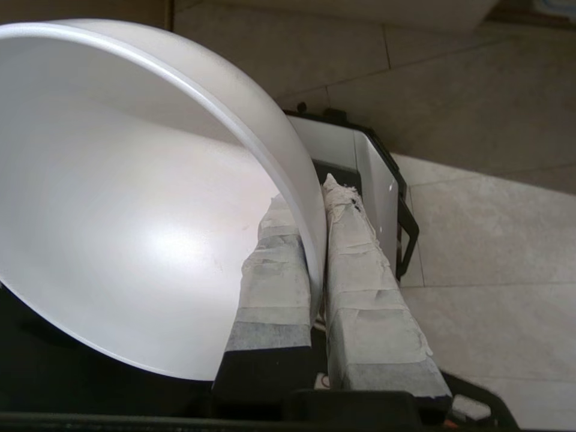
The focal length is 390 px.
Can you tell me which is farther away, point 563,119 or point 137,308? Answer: point 563,119
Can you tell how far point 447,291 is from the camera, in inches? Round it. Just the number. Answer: 48
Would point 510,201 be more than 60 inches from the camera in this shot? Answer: No
